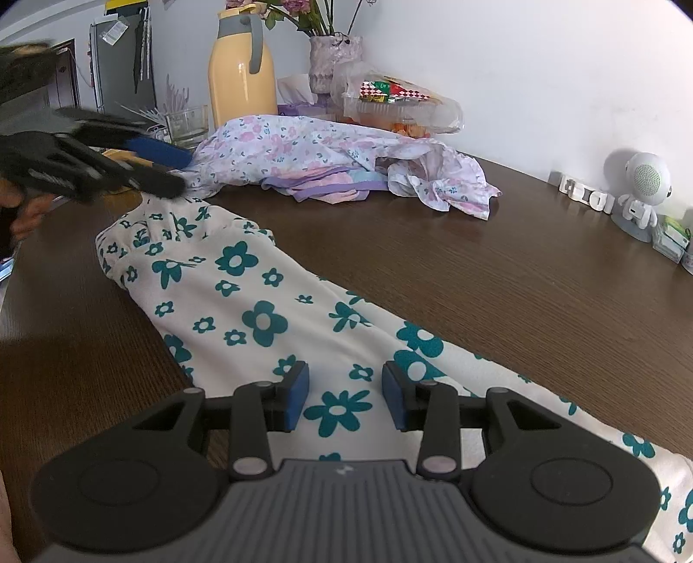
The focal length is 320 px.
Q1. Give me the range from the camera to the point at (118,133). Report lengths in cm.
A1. Estimated at 17.9 cm.

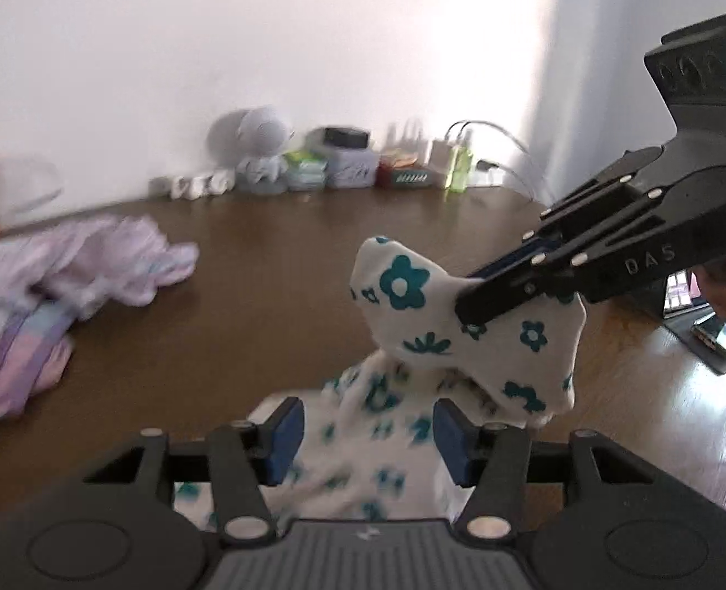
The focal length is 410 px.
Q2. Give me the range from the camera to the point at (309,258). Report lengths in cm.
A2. Estimated at 44.7 cm.

